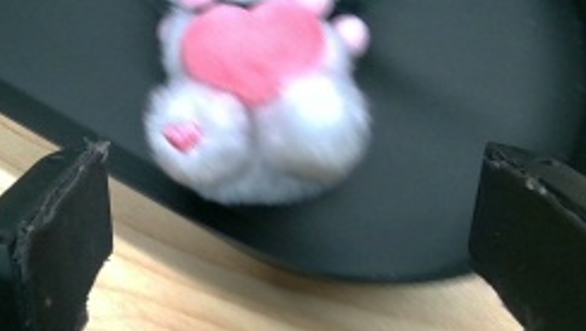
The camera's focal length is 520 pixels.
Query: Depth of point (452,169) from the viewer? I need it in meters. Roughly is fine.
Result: 0.16 meters.
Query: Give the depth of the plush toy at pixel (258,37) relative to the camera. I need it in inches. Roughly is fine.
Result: 4 inches.
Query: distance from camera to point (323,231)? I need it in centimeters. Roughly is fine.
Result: 16 centimeters.
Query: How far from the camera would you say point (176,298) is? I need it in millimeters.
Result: 149 millimeters.
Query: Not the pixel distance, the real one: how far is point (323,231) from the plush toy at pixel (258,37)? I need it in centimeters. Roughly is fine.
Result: 7 centimeters.
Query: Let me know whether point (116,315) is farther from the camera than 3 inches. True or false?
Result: True.
